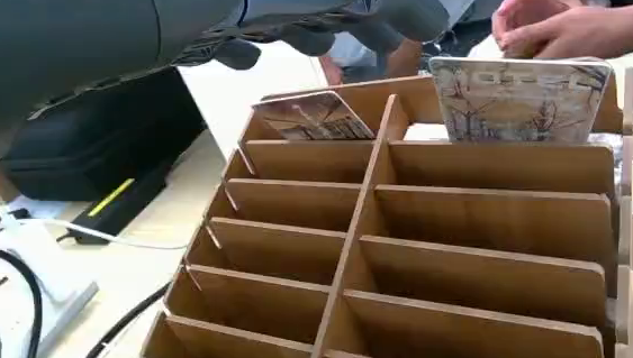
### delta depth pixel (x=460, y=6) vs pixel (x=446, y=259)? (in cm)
217.6

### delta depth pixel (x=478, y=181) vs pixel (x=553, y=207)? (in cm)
3.6

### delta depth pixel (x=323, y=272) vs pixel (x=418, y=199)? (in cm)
3.1

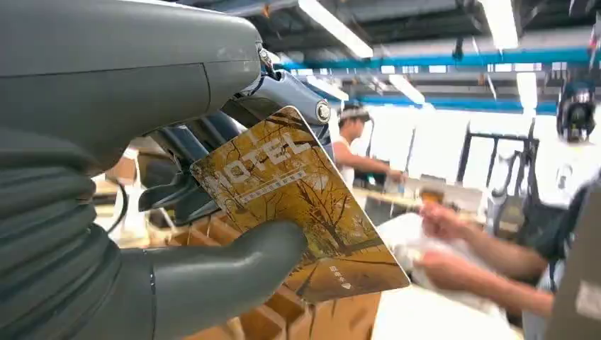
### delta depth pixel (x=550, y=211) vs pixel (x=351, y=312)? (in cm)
120.2

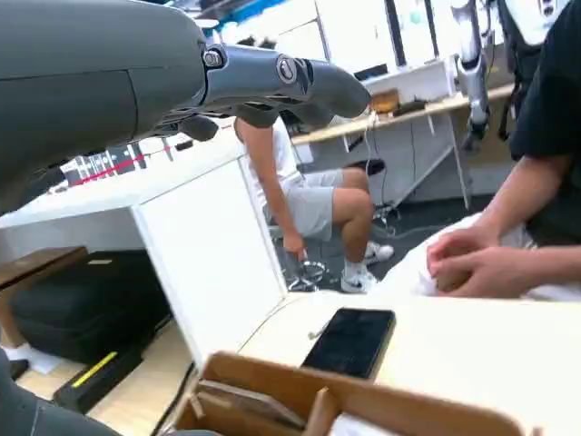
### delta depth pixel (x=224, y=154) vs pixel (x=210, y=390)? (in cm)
25.2

